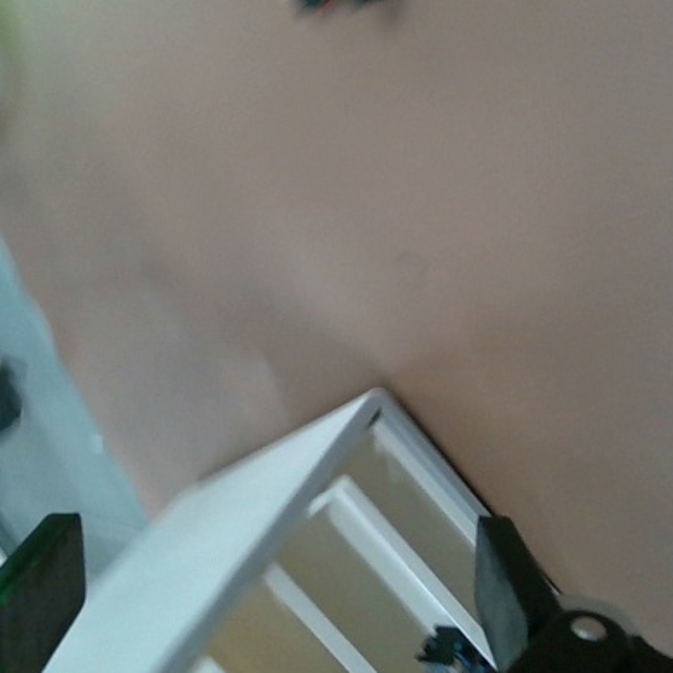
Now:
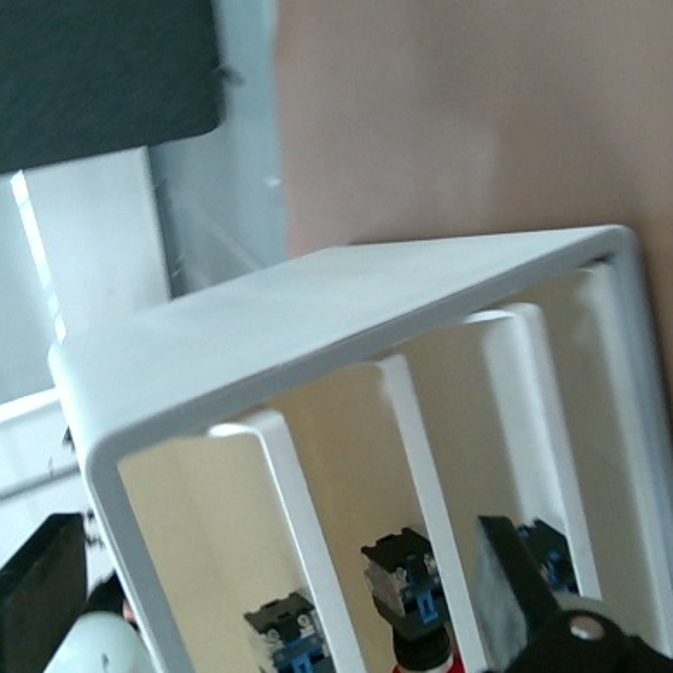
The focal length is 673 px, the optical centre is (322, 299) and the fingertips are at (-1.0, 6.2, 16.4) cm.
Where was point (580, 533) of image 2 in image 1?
[464, 617]
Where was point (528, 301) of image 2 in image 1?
[342, 474]
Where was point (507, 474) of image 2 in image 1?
[398, 605]
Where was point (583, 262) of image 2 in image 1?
[367, 424]
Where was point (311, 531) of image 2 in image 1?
out of view
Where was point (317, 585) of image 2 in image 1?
out of view
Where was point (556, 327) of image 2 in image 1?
[373, 480]
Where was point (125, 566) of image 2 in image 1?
out of view
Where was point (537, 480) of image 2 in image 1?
[417, 595]
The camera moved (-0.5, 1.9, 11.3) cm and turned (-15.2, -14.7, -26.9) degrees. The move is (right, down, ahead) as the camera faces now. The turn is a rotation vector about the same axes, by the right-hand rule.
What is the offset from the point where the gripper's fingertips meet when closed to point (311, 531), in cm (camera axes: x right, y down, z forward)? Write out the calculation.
Same point in image 1: out of view, so can't triangulate
Estimated depth ≈ 27.2 cm
Right of the camera = (x - centre x) * depth / focal length = (311 - 322) * 27.2 / 673 = -0.4 cm
Down from the camera = (y - centre y) * depth / focal length = (531 - 299) * 27.2 / 673 = 9.4 cm
From the fingertips = (right, down, depth) - fingertips = (-0.4, 9.4, 27.2) - (-1.0, 6.2, 16.4) = (0.6, 3.2, 10.8) cm
Would closing now pinch that exact spot? no
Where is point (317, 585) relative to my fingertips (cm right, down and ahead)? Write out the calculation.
Same point in image 1: out of view, so can't triangulate
Estimated depth ≈ 27.5 cm
Right of the camera = (x - centre x) * depth / focal length = (317 - 322) * 27.5 / 673 = -0.2 cm
Down from the camera = (y - centre y) * depth / focal length = (585 - 299) * 27.5 / 673 = 11.7 cm
From the fingertips = (right, down, depth) - fingertips = (-0.2, 11.7, 27.5) - (-1.0, 6.2, 16.4) = (0.8, 5.5, 11.1) cm
Would closing now pinch that exact spot? no
